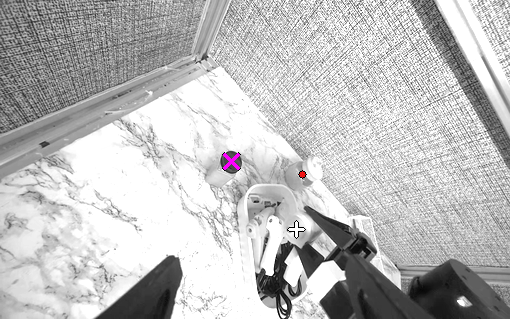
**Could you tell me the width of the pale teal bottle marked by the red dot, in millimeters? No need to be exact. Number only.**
76

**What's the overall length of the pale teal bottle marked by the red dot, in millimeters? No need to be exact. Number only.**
115

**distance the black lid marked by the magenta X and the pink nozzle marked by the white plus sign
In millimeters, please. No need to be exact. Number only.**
180

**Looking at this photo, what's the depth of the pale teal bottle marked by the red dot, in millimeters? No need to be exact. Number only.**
527

